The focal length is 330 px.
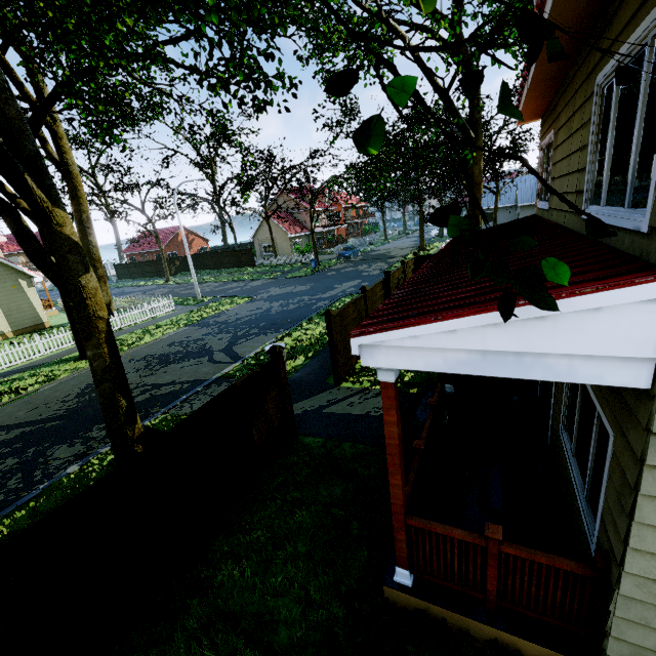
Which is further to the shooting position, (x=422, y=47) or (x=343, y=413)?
(x=343, y=413)

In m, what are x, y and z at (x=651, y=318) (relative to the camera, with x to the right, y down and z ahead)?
(1.92, -0.06, 1.95)

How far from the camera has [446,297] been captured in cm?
305

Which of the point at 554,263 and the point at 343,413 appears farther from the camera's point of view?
the point at 343,413

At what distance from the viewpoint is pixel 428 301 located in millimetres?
3121

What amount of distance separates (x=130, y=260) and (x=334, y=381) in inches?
2427

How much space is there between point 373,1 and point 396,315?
339 inches

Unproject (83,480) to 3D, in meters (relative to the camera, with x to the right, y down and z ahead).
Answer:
(-5.33, 3.32, 7.15)

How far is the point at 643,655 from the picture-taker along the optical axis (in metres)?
2.68

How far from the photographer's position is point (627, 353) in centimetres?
205

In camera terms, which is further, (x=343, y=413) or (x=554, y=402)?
(x=343, y=413)

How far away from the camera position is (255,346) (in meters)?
14.0

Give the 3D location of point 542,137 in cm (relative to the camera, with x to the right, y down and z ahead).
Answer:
(492, -436, 752)

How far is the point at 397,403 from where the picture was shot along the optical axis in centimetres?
311

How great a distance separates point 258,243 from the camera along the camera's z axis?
151 feet

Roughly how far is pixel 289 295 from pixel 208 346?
371 inches

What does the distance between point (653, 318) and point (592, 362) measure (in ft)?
1.32

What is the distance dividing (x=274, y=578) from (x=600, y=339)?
465 centimetres

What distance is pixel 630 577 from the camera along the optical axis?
8.23ft

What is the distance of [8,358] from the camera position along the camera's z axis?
16.5 meters

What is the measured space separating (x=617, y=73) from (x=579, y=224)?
3202 millimetres

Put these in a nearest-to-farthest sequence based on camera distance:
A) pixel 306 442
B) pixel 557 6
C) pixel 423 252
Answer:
pixel 557 6
pixel 306 442
pixel 423 252

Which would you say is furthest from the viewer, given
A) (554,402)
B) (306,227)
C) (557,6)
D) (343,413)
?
(306,227)
